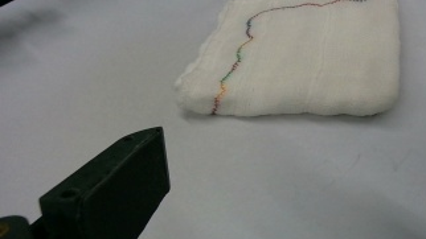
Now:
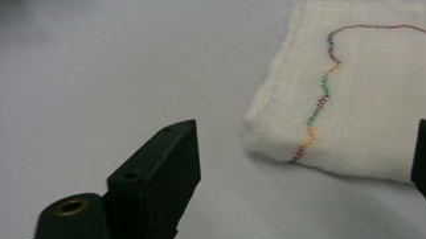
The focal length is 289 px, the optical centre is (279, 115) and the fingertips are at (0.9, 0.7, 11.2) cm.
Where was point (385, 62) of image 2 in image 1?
[286, 31]
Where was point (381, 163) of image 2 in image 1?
[273, 100]
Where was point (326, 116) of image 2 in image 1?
[235, 75]
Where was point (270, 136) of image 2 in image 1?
[191, 93]
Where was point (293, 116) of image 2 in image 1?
[210, 78]
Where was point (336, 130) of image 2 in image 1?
[241, 82]
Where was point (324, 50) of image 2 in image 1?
[243, 31]
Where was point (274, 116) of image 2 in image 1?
[195, 79]
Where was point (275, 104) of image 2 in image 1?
[198, 72]
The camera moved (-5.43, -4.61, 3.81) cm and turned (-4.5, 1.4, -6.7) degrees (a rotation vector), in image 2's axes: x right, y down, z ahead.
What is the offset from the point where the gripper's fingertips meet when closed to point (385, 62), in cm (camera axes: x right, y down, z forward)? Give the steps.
Match in image 1: (286, 31)
Lens distortion: small
With the camera's turn undone = (286, 31) rotated by (4.5, -1.4, 6.7) degrees = (290, 7)
Parallax in x = 290 - 385 = -95 px
Pixels from centre = 290 - 279 = 11 px
Depth = (focal length * move right - pixels from centre * move ahead) / parallax = (289 * (-5.43) - 11 * 3.81) / (-95) = (-1569.27 - 41.91) / (-95) = -1611.18 / (-95) = 17.0 cm
Right of the camera = (x - centre x) * depth / focal length = (385 - 279) * 17.0 / 289 = 6.2 cm
Down from the camera = (y - centre y) * depth / focal length = (62 - 115) * 17.0 / 289 = -3.1 cm
From the fingertips = (right, down, depth) - fingertips = (6.2, -3.1, 17.0) - (0.9, 0.7, 11.2) = (5.3, -3.8, 5.8) cm
Between the fingers? no
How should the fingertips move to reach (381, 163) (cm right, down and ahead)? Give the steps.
Match in image 1: (273, 100)
Lens distortion: small
With the camera's turn undone = (273, 100) rotated by (4.5, -1.4, 6.7) degrees = (269, 76)
Parallax in x = 269 - 381 = -112 px
Pixels from centre = 269 - 279 = -10 px
Depth = (focal length * move right - pixels from centre * move ahead) / parallax = (289 * (-5.43) - (-10) * 3.81) / (-112) = (-1569.27 - (-38.1)) / (-112) = -1531.17 / (-112) = 13.7 cm
Right of the camera = (x - centre x) * depth / focal length = (381 - 279) * 13.7 / 289 = 4.8 cm
Down from the camera = (y - centre y) * depth / focal length = (163 - 115) * 13.7 / 289 = 2.3 cm
From the fingertips = (right, down, depth) - fingertips = (4.8, 2.3, 13.7) - (0.9, 0.7, 11.2) = (3.9, 1.6, 2.5) cm
Between the fingers? no
